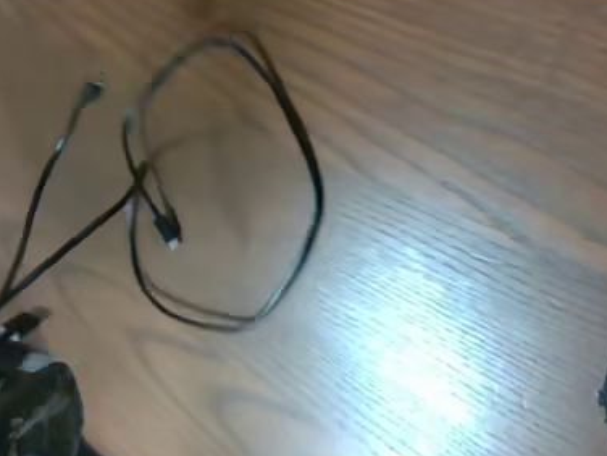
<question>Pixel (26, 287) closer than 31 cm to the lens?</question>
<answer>no</answer>
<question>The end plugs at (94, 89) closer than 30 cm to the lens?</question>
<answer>no</answer>
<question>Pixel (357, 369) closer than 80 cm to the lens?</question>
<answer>yes</answer>
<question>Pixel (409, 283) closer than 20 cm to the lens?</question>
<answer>no</answer>
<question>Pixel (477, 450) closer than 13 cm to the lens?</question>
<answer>no</answer>
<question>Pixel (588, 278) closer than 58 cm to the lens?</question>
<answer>yes</answer>
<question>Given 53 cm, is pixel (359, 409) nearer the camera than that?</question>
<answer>yes</answer>
